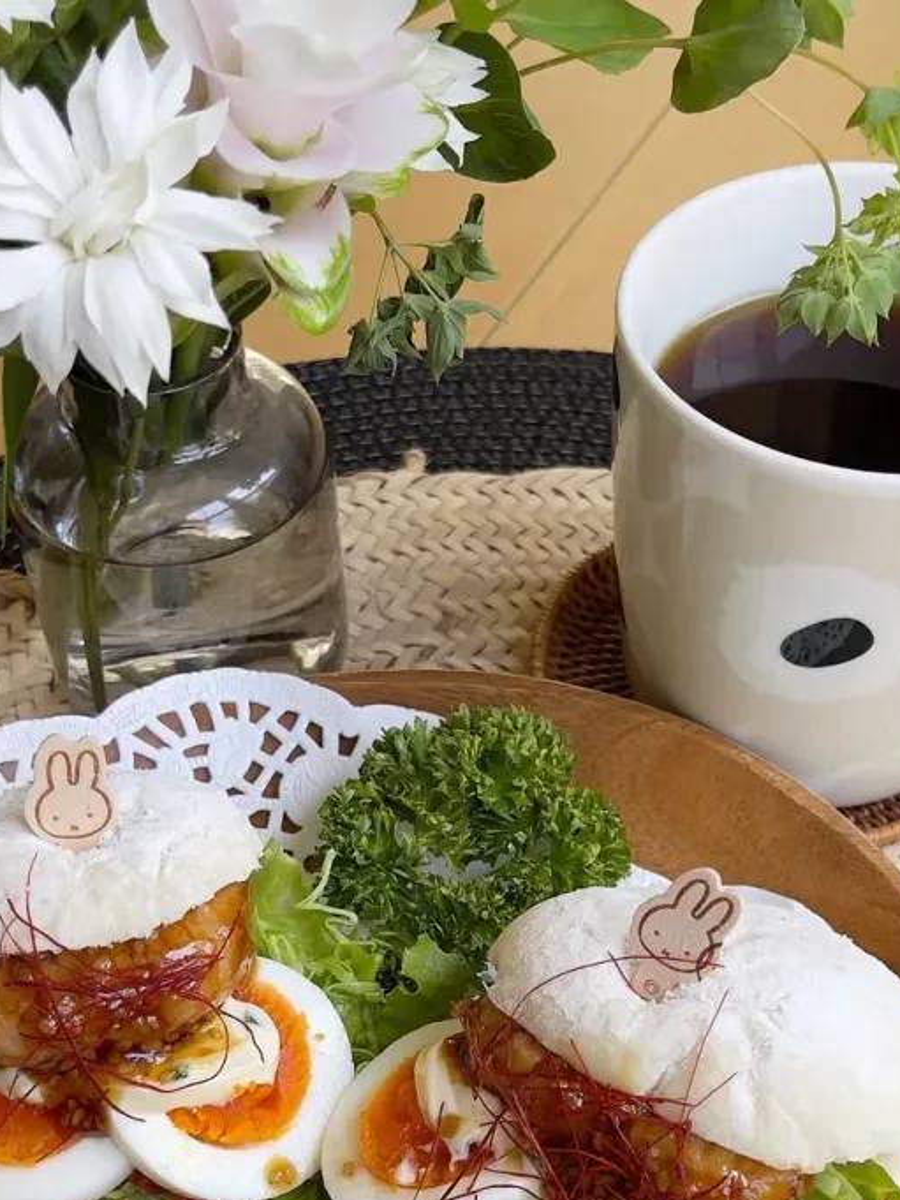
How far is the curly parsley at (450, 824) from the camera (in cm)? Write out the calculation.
Opposite edges: (326, 902), (569, 743)
True span ≈ 5.7 cm
Span in the image = √((569 - 326)² + (902 - 743)²) = 290 px
Focal length ≈ 2830 px
Distance = focal length · true span / span in the image = 2830 · 5.7 / 290 = 55.6 cm
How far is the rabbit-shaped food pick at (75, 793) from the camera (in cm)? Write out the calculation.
Opposite edges: (66, 738), (66, 849)
True span ≈ 2.0 cm
Span in the image = 849 - 738 = 111 px
Distance = focal length · true span / span in the image = 2830 · 2.0 / 111 = 51.0 cm
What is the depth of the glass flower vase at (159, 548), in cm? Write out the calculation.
Opposite edges: (238, 343), (292, 673)
True span ≈ 6.6 cm
Span in the image = √((292 - 238)² + (673 - 343)²) = 334 px
Distance = focal length · true span / span in the image = 2830 · 6.6 / 334 = 55.9 cm
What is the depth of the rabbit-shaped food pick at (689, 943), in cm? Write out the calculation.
Opposite edges: (626, 980), (737, 894)
True span ≈ 2.5 cm
Span in the image = √((737 - 626)² + (980 - 894)²) = 140 px
Distance = focal length · true span / span in the image = 2830 · 2.5 / 140 = 50.5 cm
